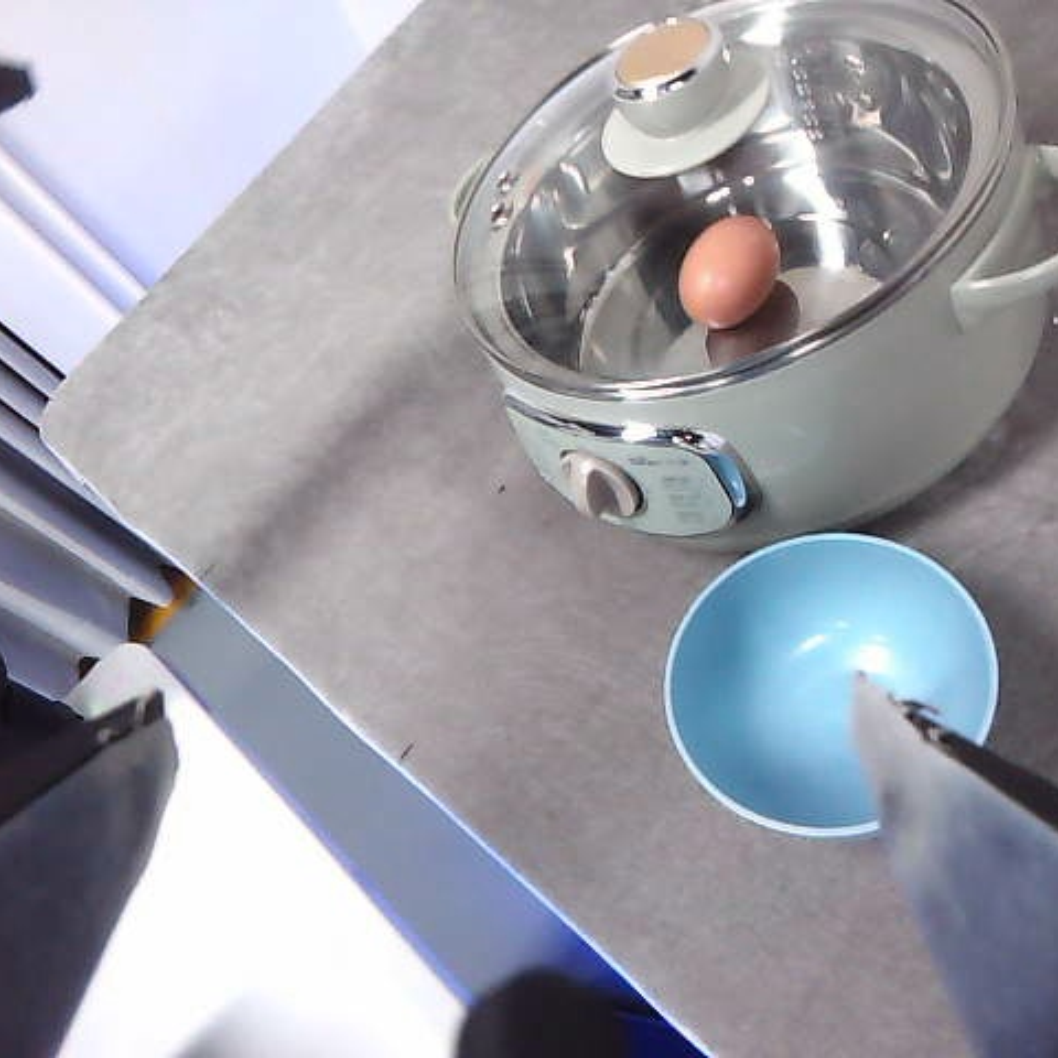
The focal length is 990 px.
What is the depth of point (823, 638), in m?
0.417
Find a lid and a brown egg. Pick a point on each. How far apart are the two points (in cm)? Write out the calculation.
Lid: pixel (847, 122), depth ~ 46.7 cm
Brown egg: pixel (730, 265), depth ~ 45.8 cm
Gap across the image ~ 8.9 cm
Depth gap = 46.7 - 45.8 = 0.9 cm
Distance = sqrt(gap across the image**2 + depth gap**2) = sqrt(8.9**2 + 0.9**2) = 8.9 cm
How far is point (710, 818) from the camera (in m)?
0.415
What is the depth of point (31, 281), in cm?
144.6
